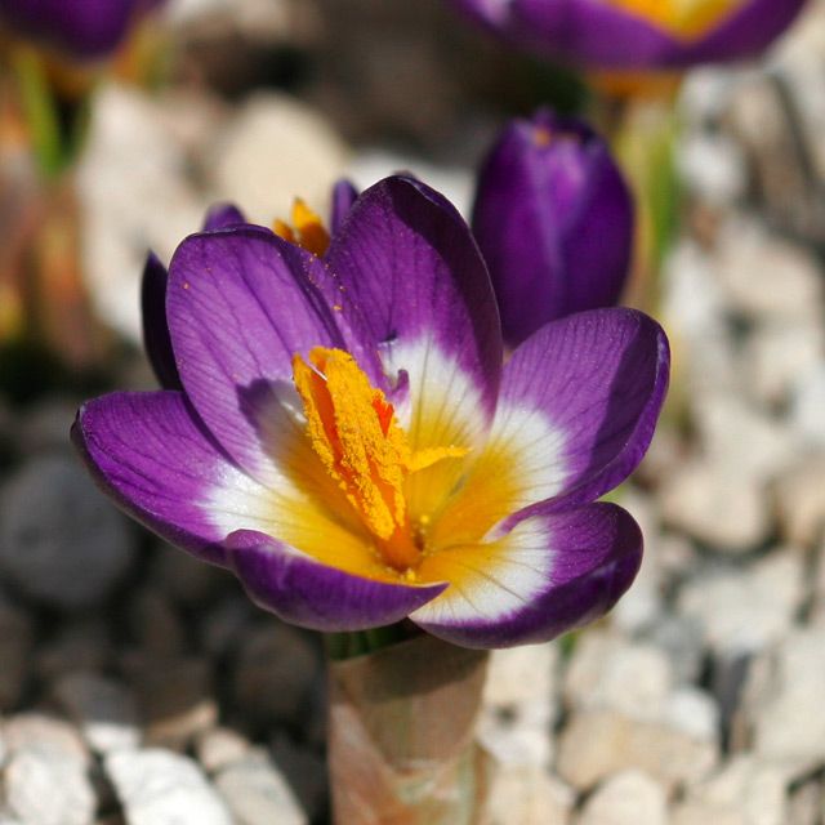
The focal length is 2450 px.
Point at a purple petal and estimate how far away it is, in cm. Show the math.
Location: (244, 333)
Opposite edges: (241, 464), (246, 230)
Size in pixels = sqrt((246 - 241)^2 + (464 - 230)^2) = 234 px
Physical size: about 2.0 cm
Depth = focal length * physical size / size in pixels = 2450 * 2.0 / 234 = 20.9 cm
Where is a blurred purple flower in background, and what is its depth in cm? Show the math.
Location: (552, 223)
Opposite edges: (547, 110), (552, 319)
Size in pixels = sqrt((552 - 547)^2 + (319 - 110)^2) = 209 px
Physical size: about 2.0 cm
Depth = focal length * physical size / size in pixels = 2450 * 2.0 / 209 = 23.4 cm
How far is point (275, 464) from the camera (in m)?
0.213
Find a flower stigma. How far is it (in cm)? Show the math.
Location: (365, 450)
Opposite edges: (316, 347), (414, 576)
Size in pixels = sqrt((414 - 316)^2 + (576 - 347)^2) = 249 px
Physical size: about 2.1 cm
Depth = focal length * physical size / size in pixels = 2450 * 2.1 / 249 = 20.7 cm
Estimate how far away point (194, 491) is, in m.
0.205
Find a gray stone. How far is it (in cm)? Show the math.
Location: (630, 750)
Opposite edges: (558, 744), (718, 757)
Size in pixels = sqrt((718 - 558)^2 + (757 - 744)^2) = 161 px
Physical size: about 1.6 cm
Depth = focal length * physical size / size in pixels = 2450 * 1.6 / 161 = 24.3 cm
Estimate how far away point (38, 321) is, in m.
0.294
